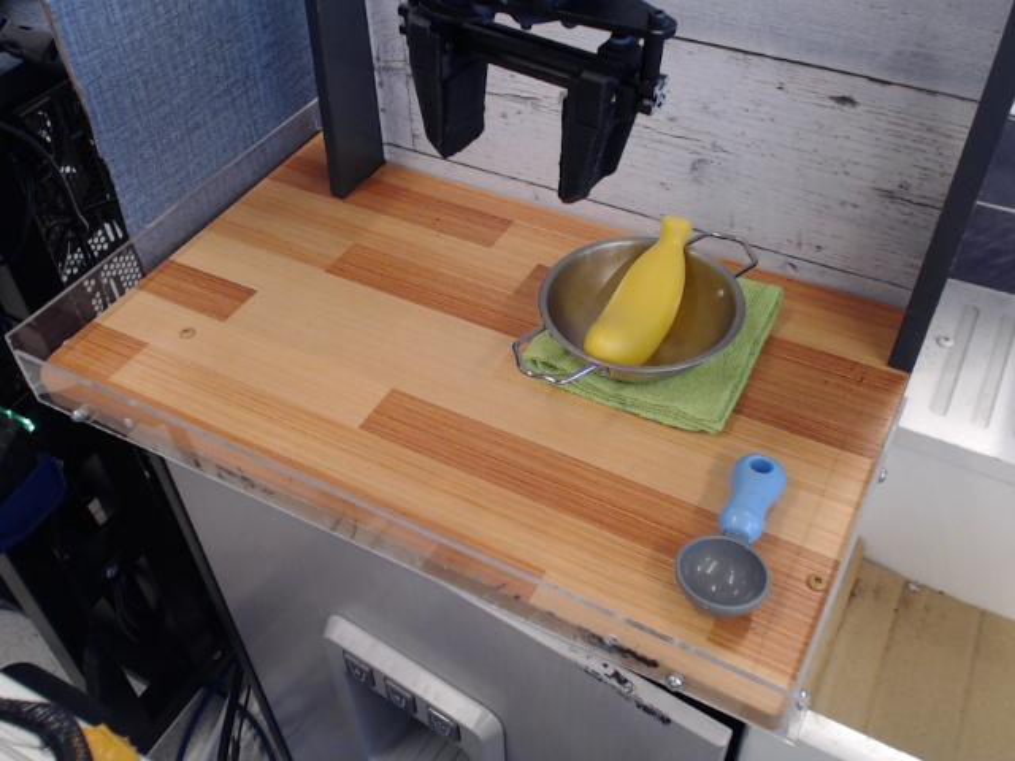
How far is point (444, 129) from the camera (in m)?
0.35
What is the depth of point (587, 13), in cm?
29.1
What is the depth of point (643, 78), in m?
0.30
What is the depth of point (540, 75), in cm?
31.7
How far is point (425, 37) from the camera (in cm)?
32.2
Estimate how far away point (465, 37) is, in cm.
32.5
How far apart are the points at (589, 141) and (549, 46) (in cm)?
3.5
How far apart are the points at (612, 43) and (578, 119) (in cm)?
2.5
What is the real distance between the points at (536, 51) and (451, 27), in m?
0.03
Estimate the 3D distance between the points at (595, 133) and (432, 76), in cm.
6.5
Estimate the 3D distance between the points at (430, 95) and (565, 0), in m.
0.06
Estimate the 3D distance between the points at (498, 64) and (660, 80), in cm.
5.8
